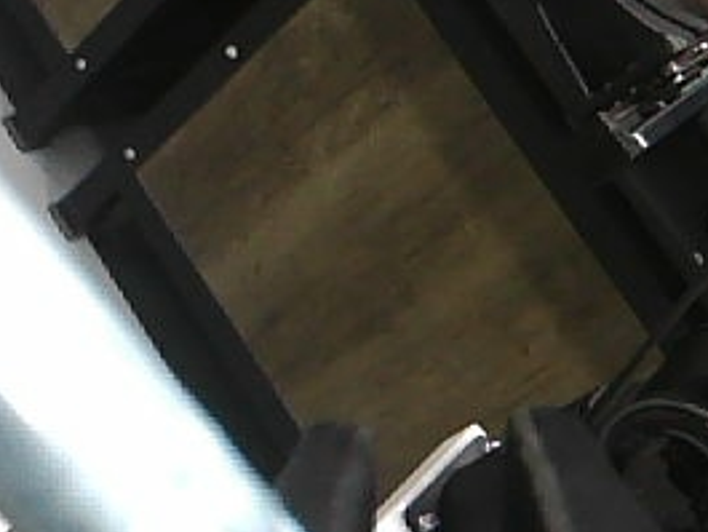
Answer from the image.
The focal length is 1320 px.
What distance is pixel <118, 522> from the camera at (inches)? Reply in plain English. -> The distance between the lens and pixel <118, 522> is 2.6 in.
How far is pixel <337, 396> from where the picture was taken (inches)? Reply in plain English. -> Along the camera's viewing axis, pixel <337, 396> is 58.5 in out.
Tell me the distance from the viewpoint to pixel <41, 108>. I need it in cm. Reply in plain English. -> The distance between the lens and pixel <41, 108> is 164.9 cm.
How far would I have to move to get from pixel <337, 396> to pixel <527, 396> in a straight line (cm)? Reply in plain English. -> The 3D distance between pixel <337, 396> and pixel <527, 396> comes to 24.0 cm.
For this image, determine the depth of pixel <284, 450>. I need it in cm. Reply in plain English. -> The range from the camera to pixel <284, 450> is 155.1 cm.
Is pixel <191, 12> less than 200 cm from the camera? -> yep
